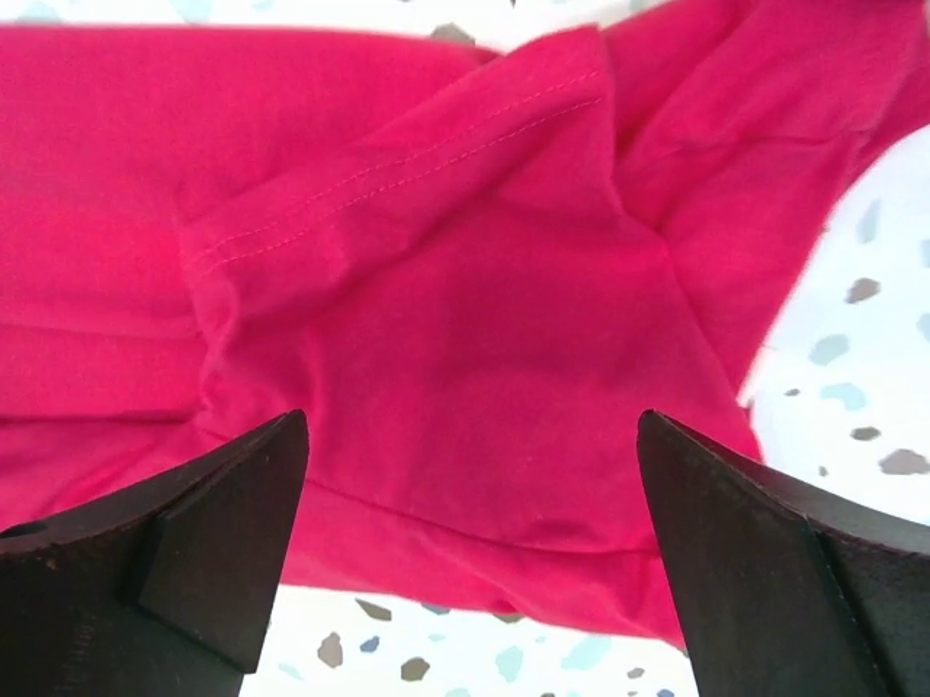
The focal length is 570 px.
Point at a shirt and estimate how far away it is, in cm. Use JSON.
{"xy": [438, 291], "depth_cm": 19.6}
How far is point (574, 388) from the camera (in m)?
0.20
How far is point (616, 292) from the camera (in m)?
0.19
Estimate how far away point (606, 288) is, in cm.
19.3
